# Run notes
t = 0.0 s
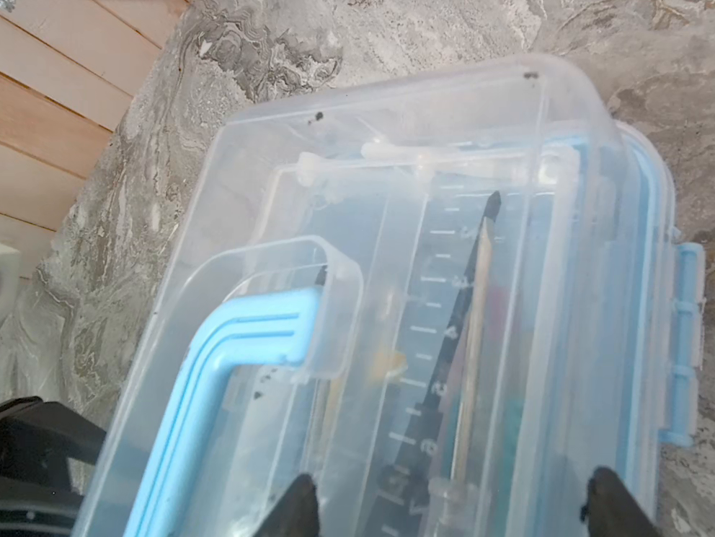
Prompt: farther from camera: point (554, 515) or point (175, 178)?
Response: Point (175, 178) is the farther one.

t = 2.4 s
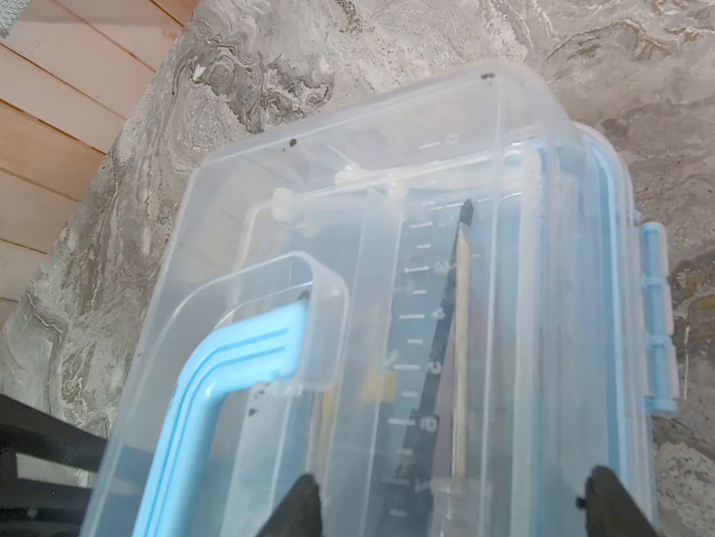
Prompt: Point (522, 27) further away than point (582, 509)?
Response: Yes.

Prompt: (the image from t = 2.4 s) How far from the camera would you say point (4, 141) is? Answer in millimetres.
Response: The camera is 627 mm from point (4, 141).

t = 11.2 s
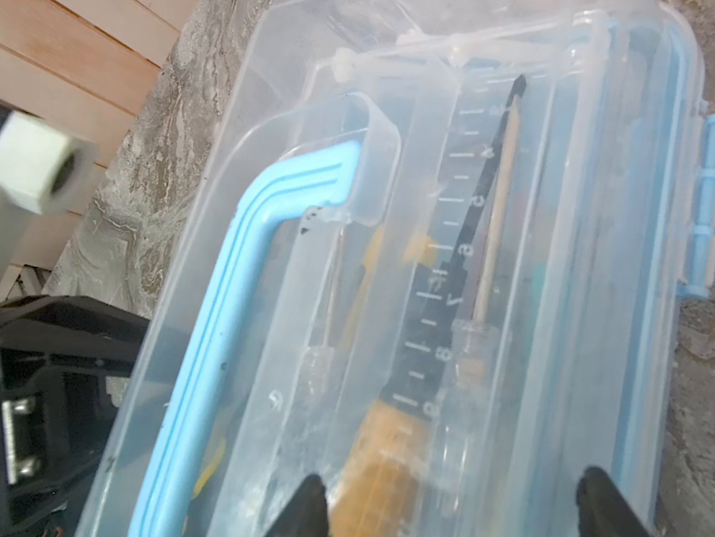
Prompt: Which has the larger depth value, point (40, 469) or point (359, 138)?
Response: I'd go with point (40, 469).

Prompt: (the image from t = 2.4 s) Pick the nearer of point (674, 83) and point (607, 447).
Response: It looks like point (607, 447) is nearer.

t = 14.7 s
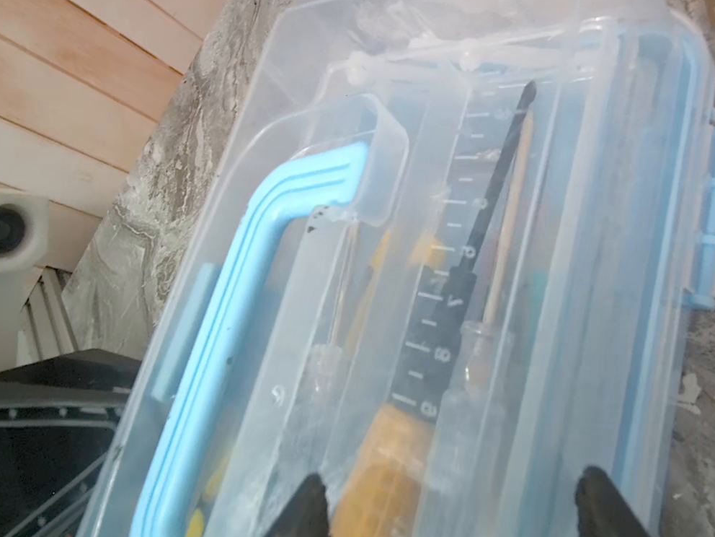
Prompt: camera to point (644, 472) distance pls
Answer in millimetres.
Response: The depth is 118 mm.

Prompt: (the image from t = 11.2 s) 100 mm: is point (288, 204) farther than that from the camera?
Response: Yes.

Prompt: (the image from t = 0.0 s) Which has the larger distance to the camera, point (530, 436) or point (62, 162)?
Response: Point (62, 162) lies farther out.

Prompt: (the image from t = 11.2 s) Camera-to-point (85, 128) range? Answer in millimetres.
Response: Approximately 647 mm.

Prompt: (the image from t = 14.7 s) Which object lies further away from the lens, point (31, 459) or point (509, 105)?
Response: I think point (31, 459).

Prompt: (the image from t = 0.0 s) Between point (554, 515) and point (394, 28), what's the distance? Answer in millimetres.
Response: It comes to 319 mm.

